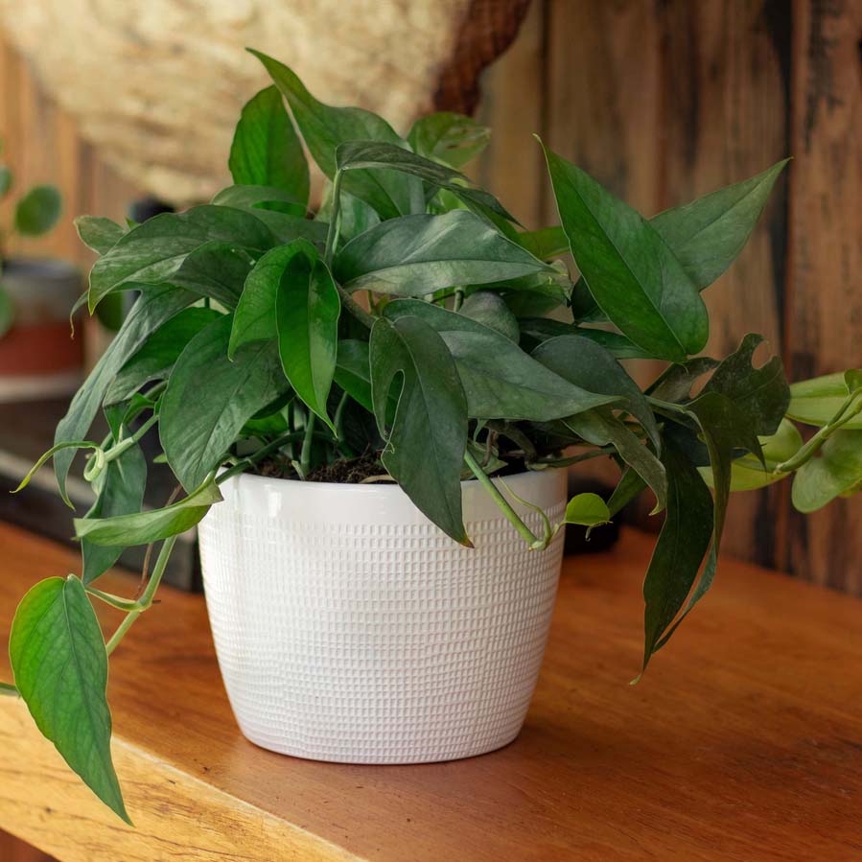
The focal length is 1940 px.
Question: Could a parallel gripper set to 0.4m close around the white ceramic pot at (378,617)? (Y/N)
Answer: Y

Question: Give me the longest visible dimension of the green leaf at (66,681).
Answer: It's about 0.106m long.

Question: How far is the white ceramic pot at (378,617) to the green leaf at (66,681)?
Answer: Somewhere around 0.138m.

